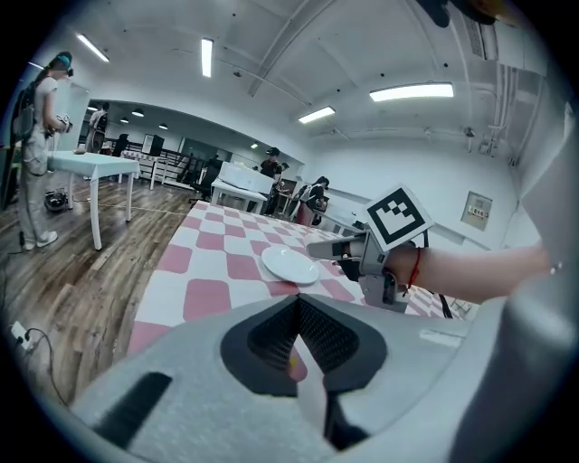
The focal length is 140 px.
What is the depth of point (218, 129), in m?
3.93
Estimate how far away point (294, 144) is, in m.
4.42
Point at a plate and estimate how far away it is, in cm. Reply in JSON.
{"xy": [288, 265], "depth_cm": 33.6}
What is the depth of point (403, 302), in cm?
14.8
